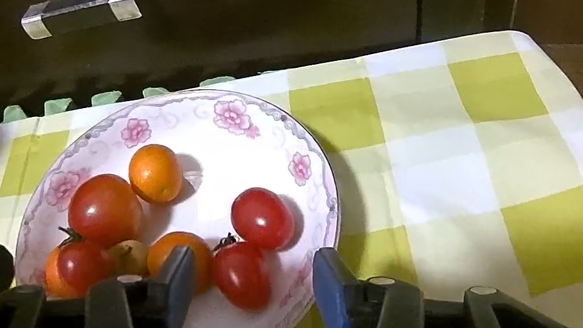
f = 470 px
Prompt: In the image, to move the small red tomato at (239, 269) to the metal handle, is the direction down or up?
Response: Up.

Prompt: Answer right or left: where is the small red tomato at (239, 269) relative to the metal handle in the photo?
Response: Right.

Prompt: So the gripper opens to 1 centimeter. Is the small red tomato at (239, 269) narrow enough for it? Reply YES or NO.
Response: NO.

